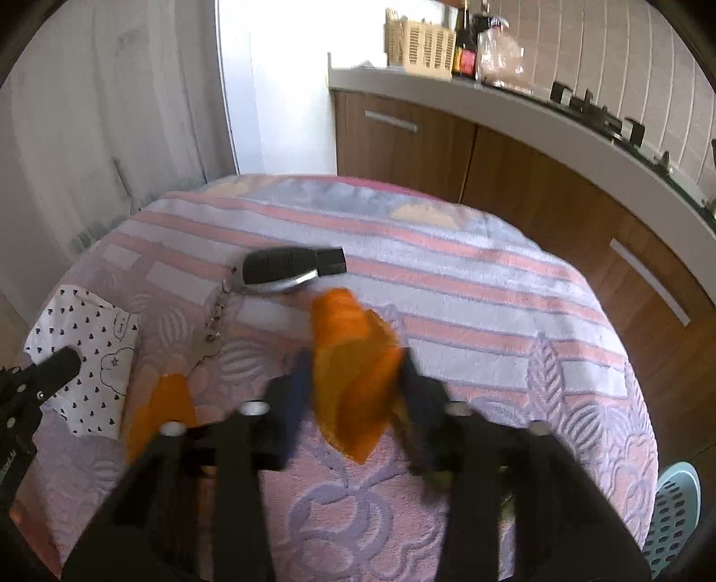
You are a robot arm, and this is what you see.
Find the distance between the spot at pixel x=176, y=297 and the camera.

6.3 inches

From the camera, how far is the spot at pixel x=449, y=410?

3.0 inches

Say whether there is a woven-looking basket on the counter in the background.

Yes, there is.

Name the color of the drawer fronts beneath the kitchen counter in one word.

Brown

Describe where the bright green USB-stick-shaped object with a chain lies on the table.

The USB-stick-shaped object with a chain is black and silver, not bright green, and it lies on the striped part of the tablecloth toward the back.

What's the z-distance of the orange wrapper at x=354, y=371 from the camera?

4.1 inches

